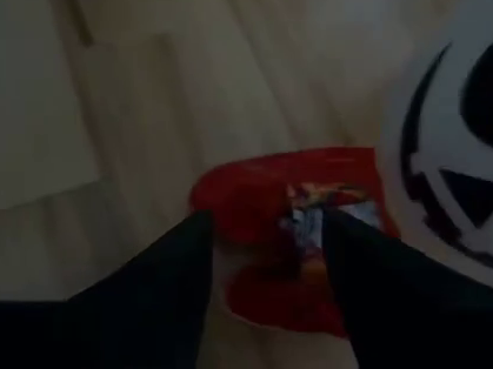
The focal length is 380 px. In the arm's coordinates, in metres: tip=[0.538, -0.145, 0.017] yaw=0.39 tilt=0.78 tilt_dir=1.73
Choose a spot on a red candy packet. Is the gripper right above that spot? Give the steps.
Red candy packet: at (297, 234)
Going straight down, the gripper lands at: (264, 230)
Error right in the image: about 0.009 m
Error up in the image: about -0.002 m
Image right, in the arm's axes = (cos(yaw), sin(yaw)) = (cos(0.39), sin(0.39)) = (0.925, 0.380)
Image up, in the arm's axes = (-sin(yaw), cos(yaw)) = (-0.380, 0.925)
Move = error right * image right + error up * image up = 0.009 * (0.925, 0.380) + (-0.002) * (-0.380, 0.925) = (0.009, 0.002) m
New position = tip + move = (0.538, -0.145) + (0.009, 0.002) = (0.547, -0.143) m
Length of the move = sqrt(0.009^2 + 0.002^2) = 0.009 m
Lined up (within 0.02 m)? 0.009 < 0.02, so yes
